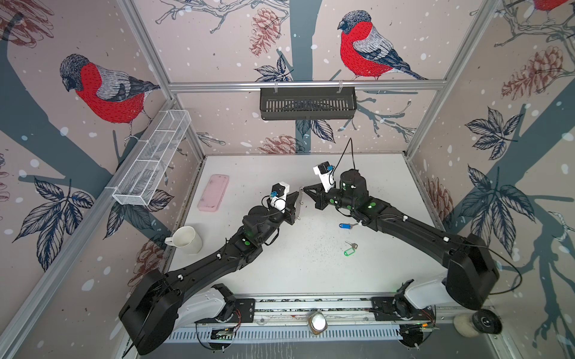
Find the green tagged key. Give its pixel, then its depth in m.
(349, 251), 0.883 m
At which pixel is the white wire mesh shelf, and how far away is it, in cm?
(162, 140), 87.9 cm
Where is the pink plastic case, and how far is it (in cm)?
(210, 200), 103.0 cm
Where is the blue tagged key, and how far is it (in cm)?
(348, 226), 95.2 cm
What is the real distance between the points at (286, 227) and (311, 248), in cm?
14.4
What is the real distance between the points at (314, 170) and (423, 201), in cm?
67.4
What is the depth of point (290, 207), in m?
0.675
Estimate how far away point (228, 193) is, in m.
1.093
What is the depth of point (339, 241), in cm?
91.2
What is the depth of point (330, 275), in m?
0.831
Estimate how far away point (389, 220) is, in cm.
55.3
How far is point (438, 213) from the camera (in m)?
1.030
